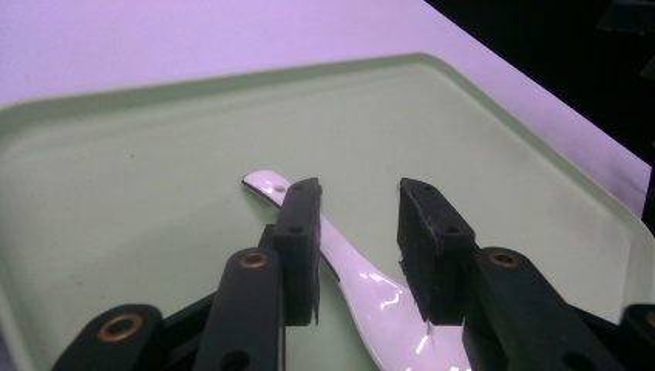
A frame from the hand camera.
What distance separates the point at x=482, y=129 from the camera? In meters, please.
0.31 m.
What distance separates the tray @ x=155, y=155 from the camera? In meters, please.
0.16 m.
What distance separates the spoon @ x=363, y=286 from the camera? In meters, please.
0.13 m.
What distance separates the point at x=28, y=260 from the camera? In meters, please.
0.11 m.
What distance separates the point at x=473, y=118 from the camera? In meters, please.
0.32 m.
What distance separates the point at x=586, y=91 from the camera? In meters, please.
0.88 m.
